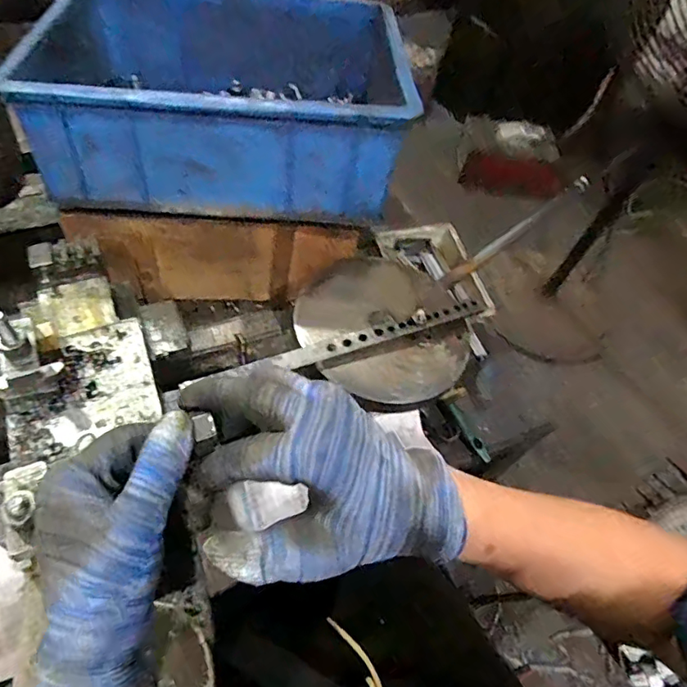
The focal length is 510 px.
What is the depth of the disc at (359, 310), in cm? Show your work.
Edge pixels: (294, 330), (464, 330)
True size: about 18.3 cm
Apparent size = 464 - 294 = 170 px
Distance = focal length * true size / apparent size = 510 * 18.3 / 170 = 54.9 cm
